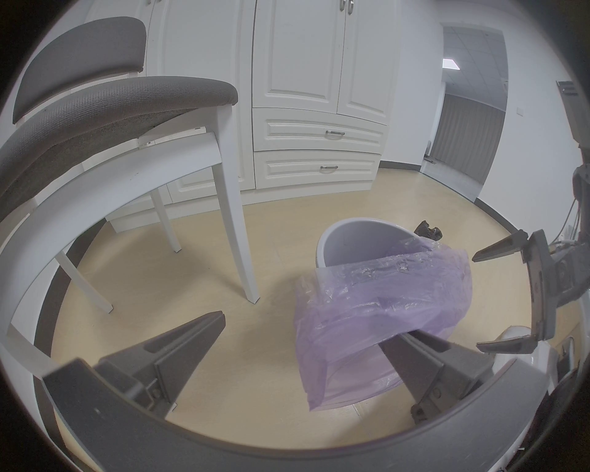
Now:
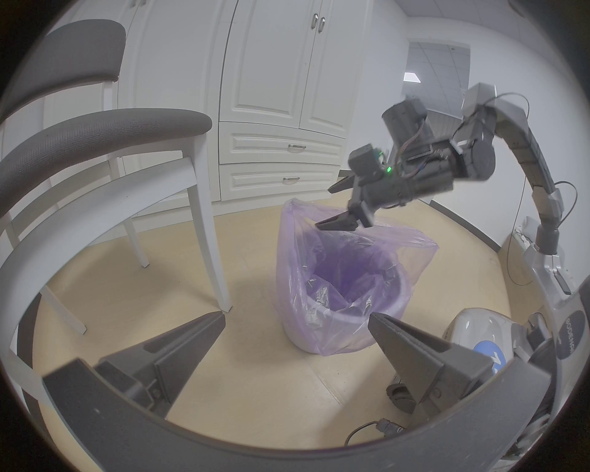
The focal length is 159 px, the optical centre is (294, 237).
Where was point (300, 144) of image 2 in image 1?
[338, 130]
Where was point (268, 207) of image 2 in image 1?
[304, 197]
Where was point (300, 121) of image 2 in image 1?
[338, 106]
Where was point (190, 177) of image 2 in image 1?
[214, 154]
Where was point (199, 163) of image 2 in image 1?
[225, 139]
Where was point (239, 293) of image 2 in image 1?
[268, 284]
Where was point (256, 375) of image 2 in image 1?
[275, 373]
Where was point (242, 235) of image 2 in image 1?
[276, 224]
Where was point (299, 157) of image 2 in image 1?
[337, 144]
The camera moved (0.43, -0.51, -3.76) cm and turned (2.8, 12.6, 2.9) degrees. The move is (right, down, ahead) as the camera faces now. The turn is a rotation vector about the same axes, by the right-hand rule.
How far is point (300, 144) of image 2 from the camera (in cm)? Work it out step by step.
In image 1: (338, 130)
Lens distortion: too large to triangulate
Estimated depth ≈ 77.6 cm
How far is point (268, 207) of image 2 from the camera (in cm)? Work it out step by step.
In image 1: (304, 197)
Lens distortion: small
Corrected for the turn = (304, 197) rotated by (-2.8, -12.6, -2.9) degrees = (267, 205)
Disparity in y = 205 - 207 = -2 px, too small to triangulate
Estimated depth ≈ 92.4 cm
